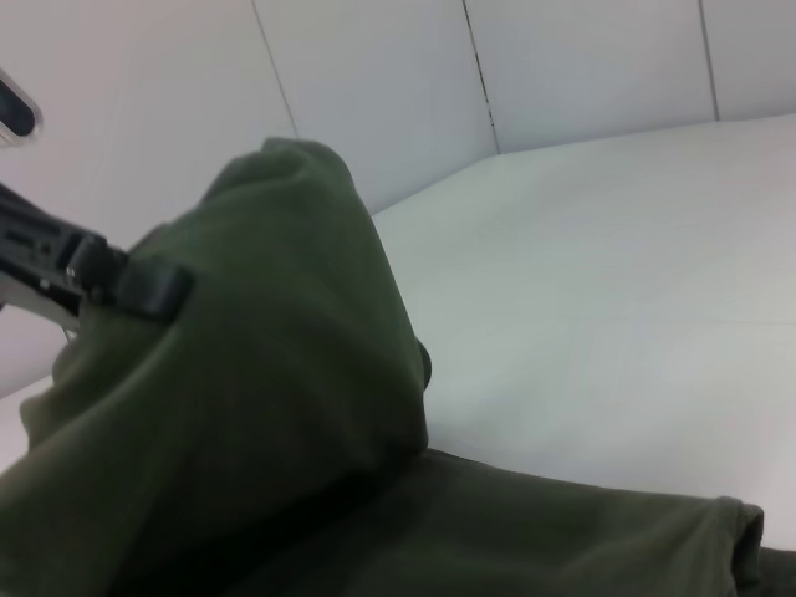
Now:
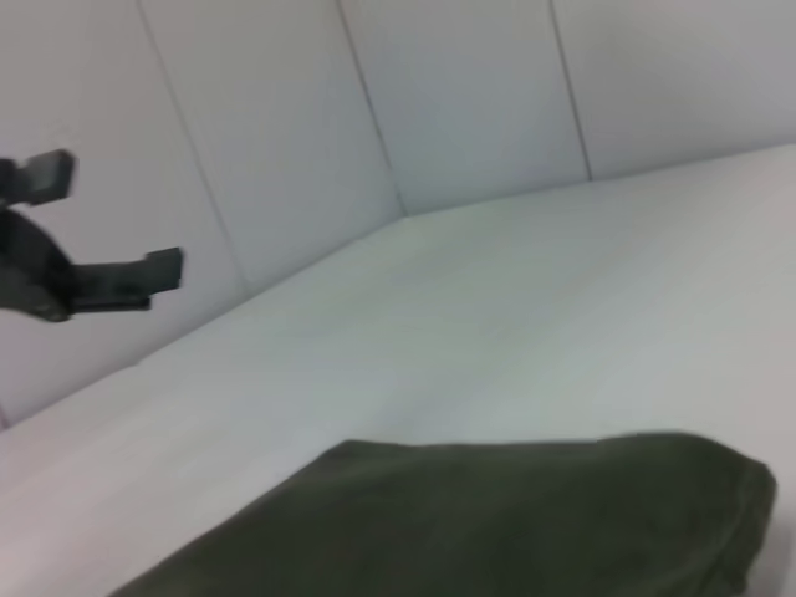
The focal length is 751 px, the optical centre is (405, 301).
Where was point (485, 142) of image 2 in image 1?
[597, 74]
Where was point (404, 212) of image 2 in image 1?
[499, 149]
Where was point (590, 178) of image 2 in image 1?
[717, 118]
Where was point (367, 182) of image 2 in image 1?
[461, 115]
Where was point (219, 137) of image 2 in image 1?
[306, 60]
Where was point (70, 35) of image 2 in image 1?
out of view
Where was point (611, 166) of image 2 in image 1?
[744, 106]
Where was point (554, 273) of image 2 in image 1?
[677, 230]
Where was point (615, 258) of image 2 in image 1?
[753, 216]
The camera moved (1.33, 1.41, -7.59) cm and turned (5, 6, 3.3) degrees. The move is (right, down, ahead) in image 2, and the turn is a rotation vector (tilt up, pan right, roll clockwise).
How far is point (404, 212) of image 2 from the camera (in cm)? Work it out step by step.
Same point in image 1: (499, 149)
Lens distortion: small
Corrected for the turn = (499, 149) rotated by (-5, -6, -3.3) degrees = (412, 214)
Disparity in x = 412 - 404 = 8 px, too small to triangulate
Depth by eye ≈ 137.9 cm
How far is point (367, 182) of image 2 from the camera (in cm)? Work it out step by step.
Same point in image 1: (461, 115)
Lens distortion: small
Corrected for the turn = (461, 115) rotated by (-5, -6, -3.3) degrees = (373, 183)
Disparity in x = 373 - 367 = 6 px, too small to triangulate
Depth by eye ≈ 132.9 cm
